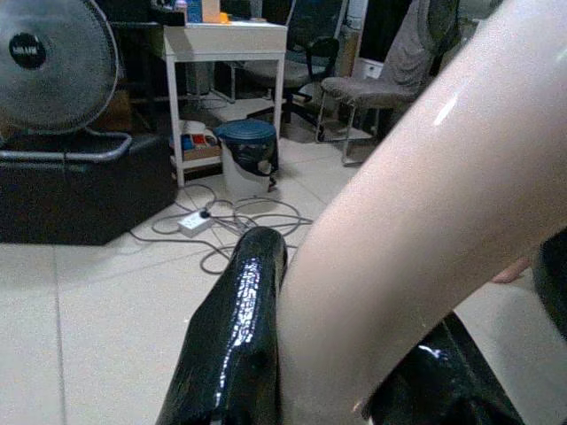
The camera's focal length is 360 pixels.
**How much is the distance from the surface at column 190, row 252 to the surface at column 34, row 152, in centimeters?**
53.6 cm

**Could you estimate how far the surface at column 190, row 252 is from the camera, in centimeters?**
116.8 cm

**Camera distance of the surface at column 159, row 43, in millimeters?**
1219 mm

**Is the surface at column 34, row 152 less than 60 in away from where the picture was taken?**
Yes

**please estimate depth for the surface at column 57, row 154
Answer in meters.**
1.036 m

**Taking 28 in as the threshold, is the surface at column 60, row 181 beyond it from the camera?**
Yes

